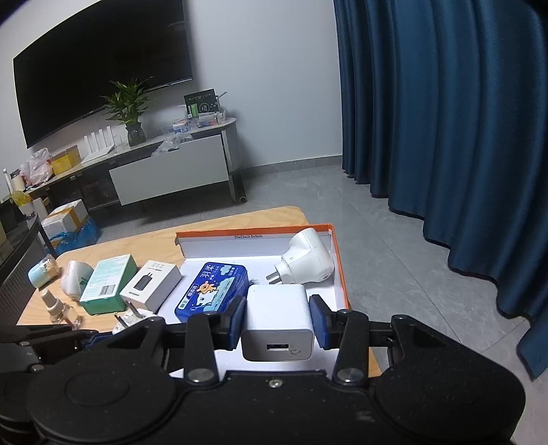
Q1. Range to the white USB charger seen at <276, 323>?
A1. Approximately 113 millimeters.

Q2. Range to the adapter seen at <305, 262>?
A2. Approximately 285 millimeters.

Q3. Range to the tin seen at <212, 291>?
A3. Approximately 272 millimeters.

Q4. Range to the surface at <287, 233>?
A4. Approximately 339 millimeters.

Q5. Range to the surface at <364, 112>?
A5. Approximately 1200 millimeters.

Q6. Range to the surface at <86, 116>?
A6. Approximately 1167 millimeters.

